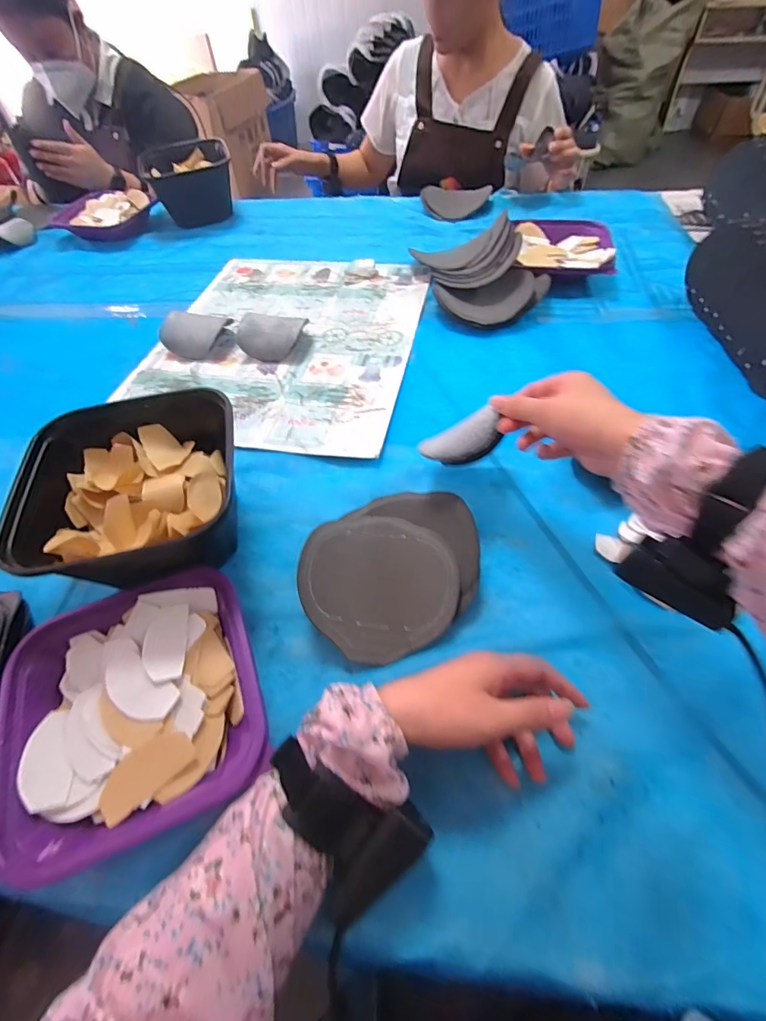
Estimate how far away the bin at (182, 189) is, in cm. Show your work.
Edges: (146, 181), (231, 181)
Actual size ≈ 18.9 cm
Apparent size = 231 − 146 = 85 px
Focal length ≈ 430 px
Distance from the camera = focal length × actual size ÷ apparent size = 430 × 18.9 ÷ 85 = 95.6 cm
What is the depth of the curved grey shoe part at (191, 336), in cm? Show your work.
Edges: (162, 322), (232, 322)
Actual size ≈ 10.6 cm
Apparent size = 232 − 162 = 70 px
Distance from the camera = focal length × actual size ÷ apparent size = 430 × 10.6 ÷ 70 = 65.1 cm
